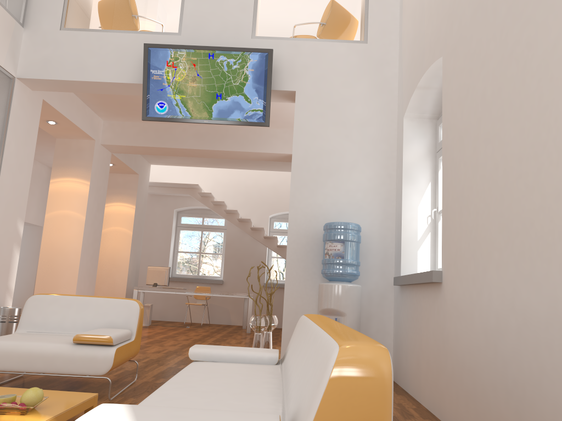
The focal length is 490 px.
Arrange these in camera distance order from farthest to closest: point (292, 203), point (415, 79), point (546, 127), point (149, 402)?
point (292, 203) > point (415, 79) > point (546, 127) > point (149, 402)

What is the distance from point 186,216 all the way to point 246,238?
1660 mm

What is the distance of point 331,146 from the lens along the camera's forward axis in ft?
17.2

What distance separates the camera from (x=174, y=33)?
5.53 m

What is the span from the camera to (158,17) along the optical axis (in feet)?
18.3

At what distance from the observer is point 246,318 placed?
1031 centimetres

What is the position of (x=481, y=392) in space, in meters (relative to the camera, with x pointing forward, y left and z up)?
(2.61, -1.07, -0.98)

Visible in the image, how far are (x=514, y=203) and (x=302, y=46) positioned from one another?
3.72 m

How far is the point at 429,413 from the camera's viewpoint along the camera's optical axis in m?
3.44

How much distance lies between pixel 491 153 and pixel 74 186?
6576mm

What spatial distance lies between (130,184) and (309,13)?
5728mm

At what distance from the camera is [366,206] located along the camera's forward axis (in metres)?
5.14

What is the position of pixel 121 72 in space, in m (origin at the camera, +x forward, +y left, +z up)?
(5.46, 1.79, 1.55)

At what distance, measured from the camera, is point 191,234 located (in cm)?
1372

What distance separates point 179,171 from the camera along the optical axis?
38.9 ft

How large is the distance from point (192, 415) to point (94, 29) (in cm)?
532

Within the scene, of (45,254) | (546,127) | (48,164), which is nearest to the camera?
(546,127)

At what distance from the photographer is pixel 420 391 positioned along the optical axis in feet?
12.5

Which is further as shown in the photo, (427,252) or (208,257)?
(208,257)

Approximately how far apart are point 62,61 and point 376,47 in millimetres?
3537

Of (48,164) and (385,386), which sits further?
(48,164)

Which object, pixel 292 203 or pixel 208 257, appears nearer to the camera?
pixel 292 203

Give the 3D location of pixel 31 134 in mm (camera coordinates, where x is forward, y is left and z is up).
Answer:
(5841, 3000, 912)
